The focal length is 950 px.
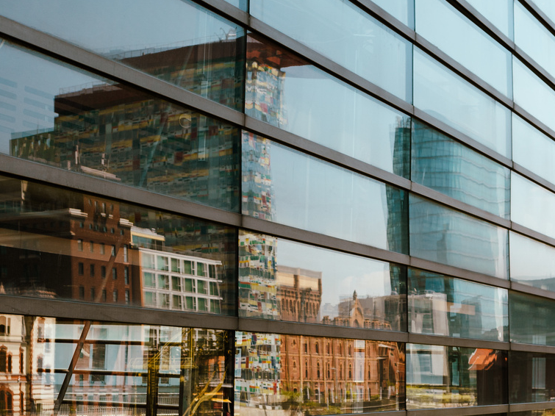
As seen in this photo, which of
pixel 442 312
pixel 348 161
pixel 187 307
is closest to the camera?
pixel 187 307

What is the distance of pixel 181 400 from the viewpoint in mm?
8047

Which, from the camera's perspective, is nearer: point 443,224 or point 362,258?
point 362,258

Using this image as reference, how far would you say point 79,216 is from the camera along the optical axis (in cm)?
707

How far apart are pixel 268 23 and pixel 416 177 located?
3.82m

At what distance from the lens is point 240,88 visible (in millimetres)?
8971

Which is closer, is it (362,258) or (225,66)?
(225,66)

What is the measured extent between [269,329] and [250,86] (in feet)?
7.77

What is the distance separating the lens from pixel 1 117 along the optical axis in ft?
21.2

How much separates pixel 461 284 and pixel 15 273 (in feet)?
27.9

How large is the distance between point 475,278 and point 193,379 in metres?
6.91

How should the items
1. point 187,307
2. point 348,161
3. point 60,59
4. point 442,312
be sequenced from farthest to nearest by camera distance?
1. point 442,312
2. point 348,161
3. point 187,307
4. point 60,59

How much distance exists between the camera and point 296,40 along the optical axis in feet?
32.4

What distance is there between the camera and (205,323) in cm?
831

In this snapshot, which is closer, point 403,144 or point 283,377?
point 283,377

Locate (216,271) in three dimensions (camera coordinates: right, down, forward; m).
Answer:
(-0.55, 0.58, 8.59)

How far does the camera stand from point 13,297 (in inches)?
253

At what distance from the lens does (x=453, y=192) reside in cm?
1354

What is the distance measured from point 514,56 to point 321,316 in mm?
7685

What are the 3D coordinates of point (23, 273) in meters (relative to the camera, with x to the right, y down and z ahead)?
(-1.75, 0.45, 6.54)

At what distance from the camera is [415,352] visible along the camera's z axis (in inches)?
483

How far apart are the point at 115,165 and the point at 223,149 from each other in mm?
1527

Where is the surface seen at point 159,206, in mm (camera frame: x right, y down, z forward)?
(-967, -15, 7804)
